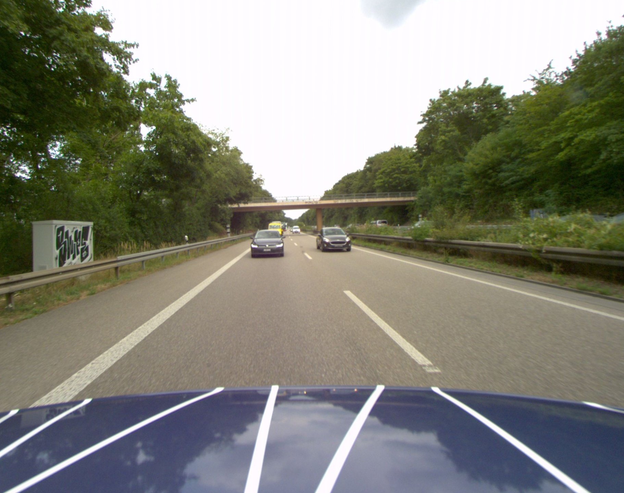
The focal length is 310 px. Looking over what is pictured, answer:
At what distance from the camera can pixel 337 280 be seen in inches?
370

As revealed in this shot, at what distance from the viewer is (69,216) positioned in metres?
12.0

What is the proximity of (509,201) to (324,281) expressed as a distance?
3319 cm

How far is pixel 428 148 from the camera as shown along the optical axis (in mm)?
71861

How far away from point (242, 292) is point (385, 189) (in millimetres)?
63995

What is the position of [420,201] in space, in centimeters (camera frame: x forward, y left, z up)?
(5468, -1779, 776)

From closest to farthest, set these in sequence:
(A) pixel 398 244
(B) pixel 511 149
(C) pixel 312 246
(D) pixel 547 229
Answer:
(D) pixel 547 229
(A) pixel 398 244
(C) pixel 312 246
(B) pixel 511 149

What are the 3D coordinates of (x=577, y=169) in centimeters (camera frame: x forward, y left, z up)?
(2936, -2239, 665)

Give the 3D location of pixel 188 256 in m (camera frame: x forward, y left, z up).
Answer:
(17.19, 7.17, -0.55)

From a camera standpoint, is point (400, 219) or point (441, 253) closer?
point (441, 253)

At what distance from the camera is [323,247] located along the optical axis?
67.5 ft

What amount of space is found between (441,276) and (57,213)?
14.2m

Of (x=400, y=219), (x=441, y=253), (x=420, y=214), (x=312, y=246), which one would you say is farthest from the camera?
(x=400, y=219)

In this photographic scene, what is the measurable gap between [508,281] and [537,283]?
70 centimetres

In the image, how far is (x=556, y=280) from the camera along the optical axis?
808 centimetres

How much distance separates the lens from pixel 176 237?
23.5 metres

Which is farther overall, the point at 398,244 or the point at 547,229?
the point at 398,244

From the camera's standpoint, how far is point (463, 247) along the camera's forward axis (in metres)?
12.1

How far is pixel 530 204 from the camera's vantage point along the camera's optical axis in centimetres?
3258

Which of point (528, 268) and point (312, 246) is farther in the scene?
point (312, 246)

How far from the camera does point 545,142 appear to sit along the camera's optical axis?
88.4 feet

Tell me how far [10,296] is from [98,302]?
6.01 feet

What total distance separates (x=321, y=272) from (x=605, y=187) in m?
28.5
